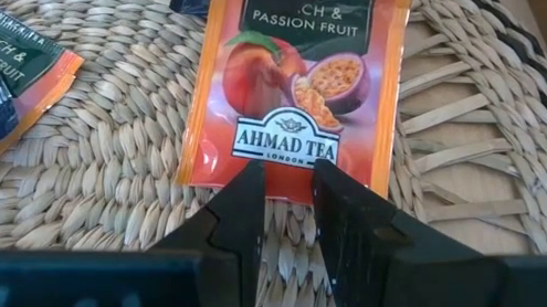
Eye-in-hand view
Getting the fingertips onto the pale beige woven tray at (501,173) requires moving 6.5 centimetres right, 0.5 centimetres up and 0.1 centimetres forward.
